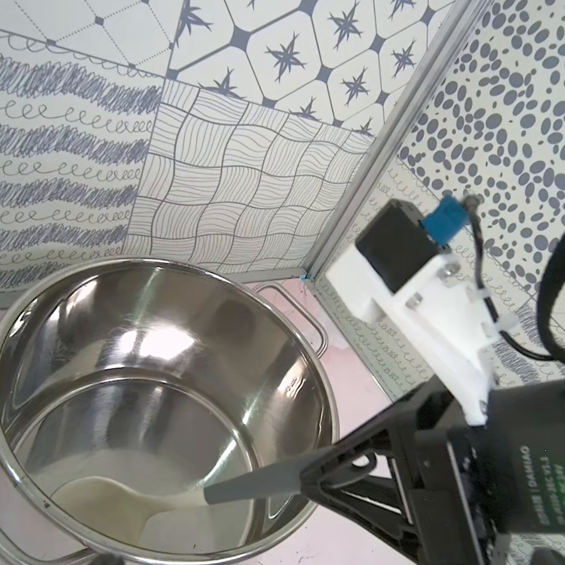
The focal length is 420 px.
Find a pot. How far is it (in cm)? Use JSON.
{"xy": [154, 383], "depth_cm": 49.5}
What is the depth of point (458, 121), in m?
0.65
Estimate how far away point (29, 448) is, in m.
0.39
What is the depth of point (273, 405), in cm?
48.0
